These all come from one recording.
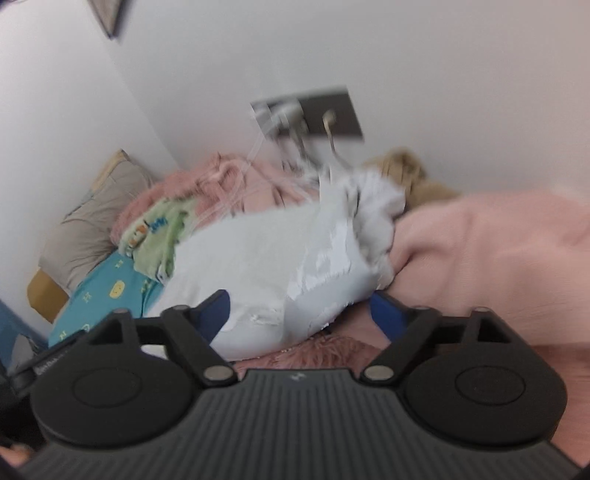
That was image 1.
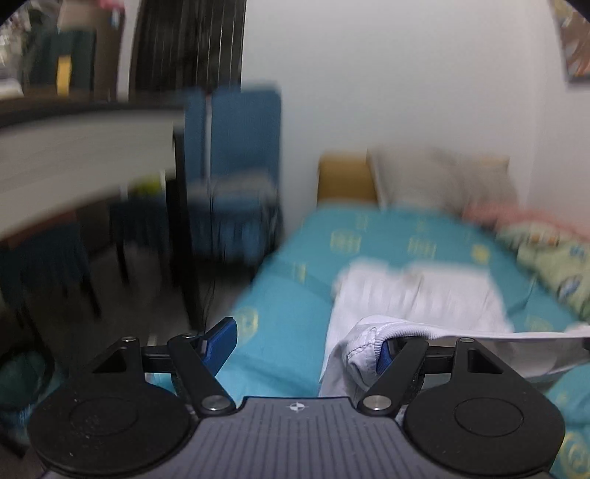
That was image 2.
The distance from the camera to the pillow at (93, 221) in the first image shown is 93.8 cm.
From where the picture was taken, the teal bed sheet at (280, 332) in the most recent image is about 36.4 cm away.
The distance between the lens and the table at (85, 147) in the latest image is 38.5 cm.
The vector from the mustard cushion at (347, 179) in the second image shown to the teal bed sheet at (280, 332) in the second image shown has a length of 88.5 cm.
